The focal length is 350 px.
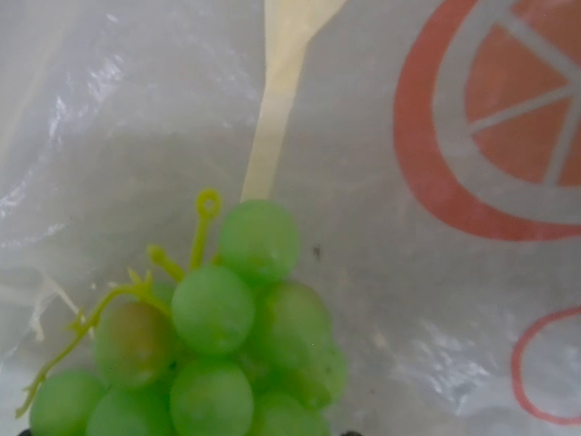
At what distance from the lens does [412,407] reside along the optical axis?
120mm

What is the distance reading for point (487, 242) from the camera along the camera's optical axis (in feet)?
0.398

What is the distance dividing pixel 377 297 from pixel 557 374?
0.052 m

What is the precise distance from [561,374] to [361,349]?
54 mm

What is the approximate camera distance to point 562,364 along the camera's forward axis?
0.405 ft

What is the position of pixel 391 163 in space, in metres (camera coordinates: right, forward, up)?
(0.028, 0.119, 0.015)

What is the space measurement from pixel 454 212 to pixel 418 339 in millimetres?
37

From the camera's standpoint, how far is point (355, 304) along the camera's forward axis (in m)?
0.118

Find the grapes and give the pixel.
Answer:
[201, 366]

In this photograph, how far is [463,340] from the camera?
0.121m

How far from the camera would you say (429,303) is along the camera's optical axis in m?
0.120

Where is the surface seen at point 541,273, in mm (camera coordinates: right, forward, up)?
(67, 123, -16)

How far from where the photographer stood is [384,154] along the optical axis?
4.69 inches

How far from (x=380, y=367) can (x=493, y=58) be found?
0.088 metres

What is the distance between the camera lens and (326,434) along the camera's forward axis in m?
0.090
